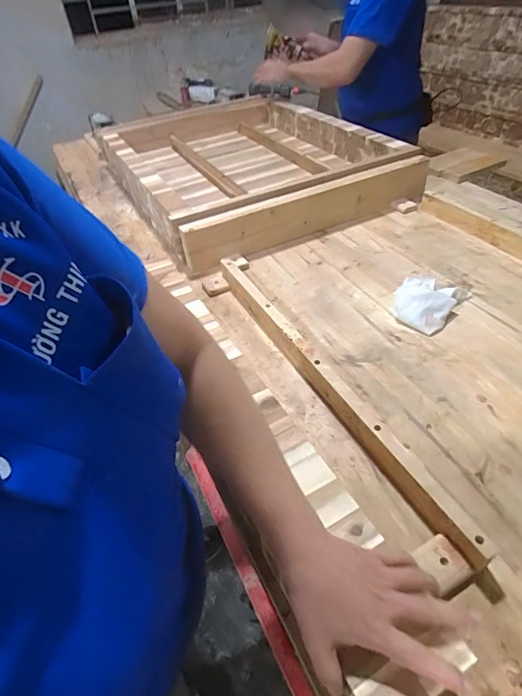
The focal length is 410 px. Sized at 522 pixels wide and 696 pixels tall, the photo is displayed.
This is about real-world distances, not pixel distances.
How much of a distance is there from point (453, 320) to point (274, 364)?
34.8cm

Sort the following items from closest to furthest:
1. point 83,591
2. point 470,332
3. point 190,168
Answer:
point 83,591
point 470,332
point 190,168

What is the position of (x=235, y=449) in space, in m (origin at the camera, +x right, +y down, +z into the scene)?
(-0.022, 0.089, 0.362)

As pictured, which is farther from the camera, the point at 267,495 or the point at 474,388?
the point at 474,388

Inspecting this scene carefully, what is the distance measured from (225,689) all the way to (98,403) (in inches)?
45.62

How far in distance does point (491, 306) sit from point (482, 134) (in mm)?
1664

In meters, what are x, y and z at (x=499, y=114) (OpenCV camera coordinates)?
(1.092, -1.072, 1.895)

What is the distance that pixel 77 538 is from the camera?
20.9 cm

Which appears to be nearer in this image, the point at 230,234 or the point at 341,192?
the point at 230,234

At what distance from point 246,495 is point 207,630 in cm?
101.2

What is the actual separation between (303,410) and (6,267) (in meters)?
0.497

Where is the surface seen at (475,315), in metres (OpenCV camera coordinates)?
(0.403, -0.060, 0.778)

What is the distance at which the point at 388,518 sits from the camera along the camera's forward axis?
0.512 m

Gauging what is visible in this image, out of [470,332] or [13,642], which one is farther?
[470,332]

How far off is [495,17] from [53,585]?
2293mm

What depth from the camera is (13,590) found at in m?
0.176

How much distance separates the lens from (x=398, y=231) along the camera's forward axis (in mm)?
1016

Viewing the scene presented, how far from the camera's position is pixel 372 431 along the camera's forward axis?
0.559 m

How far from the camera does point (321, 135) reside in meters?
1.330

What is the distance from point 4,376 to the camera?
0.615ft

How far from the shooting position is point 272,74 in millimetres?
1467

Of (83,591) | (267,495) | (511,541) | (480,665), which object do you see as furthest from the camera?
(511,541)

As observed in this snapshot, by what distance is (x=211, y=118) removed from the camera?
5.090 ft
